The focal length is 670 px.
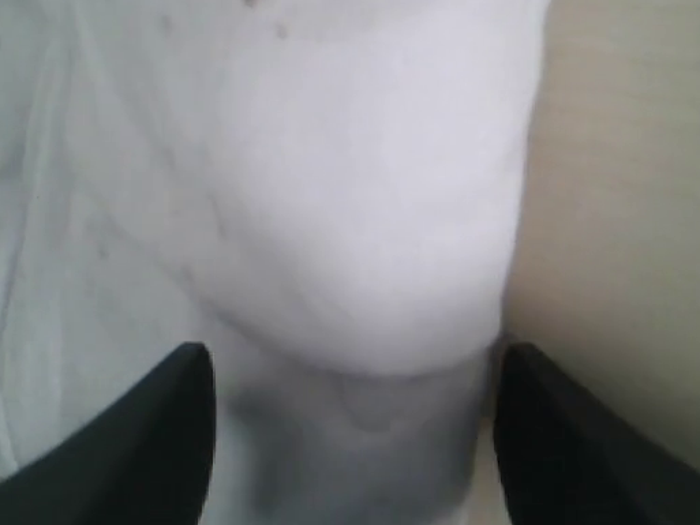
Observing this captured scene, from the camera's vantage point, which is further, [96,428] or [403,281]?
[403,281]

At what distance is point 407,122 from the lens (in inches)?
4.64

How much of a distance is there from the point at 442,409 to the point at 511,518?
0.02 meters

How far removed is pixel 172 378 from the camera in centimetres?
10.3

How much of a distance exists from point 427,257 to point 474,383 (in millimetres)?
24

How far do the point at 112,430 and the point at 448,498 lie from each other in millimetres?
66

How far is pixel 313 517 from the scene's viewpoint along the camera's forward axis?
0.15 m

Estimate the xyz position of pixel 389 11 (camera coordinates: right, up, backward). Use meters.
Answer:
(0.007, 0.044, -0.116)

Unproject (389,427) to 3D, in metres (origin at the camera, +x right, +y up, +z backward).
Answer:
(0.008, -0.032, -0.133)

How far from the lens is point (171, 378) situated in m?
0.10

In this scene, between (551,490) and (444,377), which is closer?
(551,490)

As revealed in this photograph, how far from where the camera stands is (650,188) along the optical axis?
0.09 metres

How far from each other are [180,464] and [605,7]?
89 mm

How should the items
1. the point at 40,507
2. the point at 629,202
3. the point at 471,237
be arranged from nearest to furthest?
the point at 40,507 → the point at 629,202 → the point at 471,237

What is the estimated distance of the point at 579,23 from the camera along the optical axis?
98 millimetres

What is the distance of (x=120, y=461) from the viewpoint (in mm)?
81

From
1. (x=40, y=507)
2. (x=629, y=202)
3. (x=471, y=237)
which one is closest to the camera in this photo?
(x=40, y=507)

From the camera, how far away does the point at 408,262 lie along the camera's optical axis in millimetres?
123

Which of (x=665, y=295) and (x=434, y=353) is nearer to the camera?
(x=665, y=295)

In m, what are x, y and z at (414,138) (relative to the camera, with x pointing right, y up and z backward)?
(0.011, 0.022, -0.118)

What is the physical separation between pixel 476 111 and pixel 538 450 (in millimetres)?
54

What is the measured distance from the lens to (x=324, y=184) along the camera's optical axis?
0.434ft
